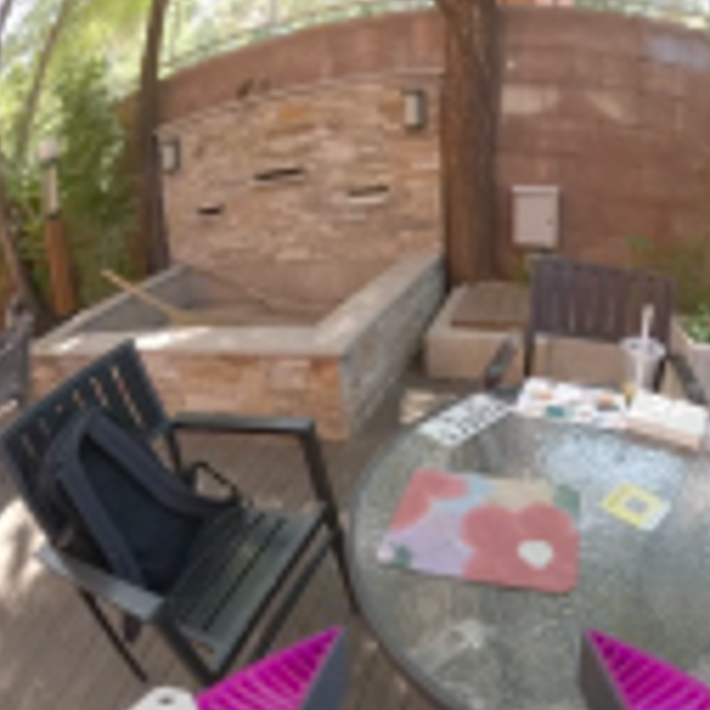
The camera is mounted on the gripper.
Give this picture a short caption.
Patio table and chairs by a stone basin

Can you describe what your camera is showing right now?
A round glass table with a flowery mat, papers and a clear cup on it stands near slatted chairs, one holding a dark backpack, with a stone-faced basin and a tall wall behind.

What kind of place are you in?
A shaded outdoor patio

Which of the two, the red mat located at 487,538 or the spot at 493,216, is further from the camera?
spot at 493,216

